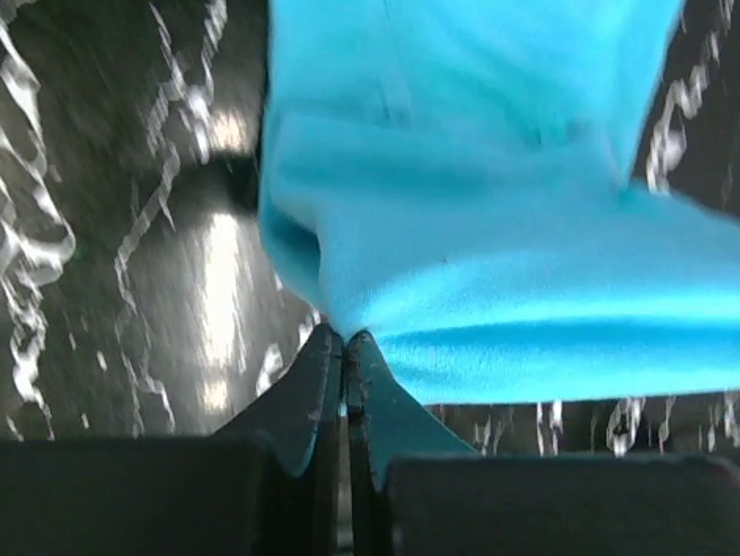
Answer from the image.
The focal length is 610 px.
distance from camera to the spot at pixel 693,435, in inches? Approx. 17.0 inches.
Compare the spot at pixel 588,442 with the spot at pixel 63,417: which one is closer to the camera? The spot at pixel 63,417.
Report the depth value at the spot at pixel 321,314. (in inches) Approx. 11.9 inches.
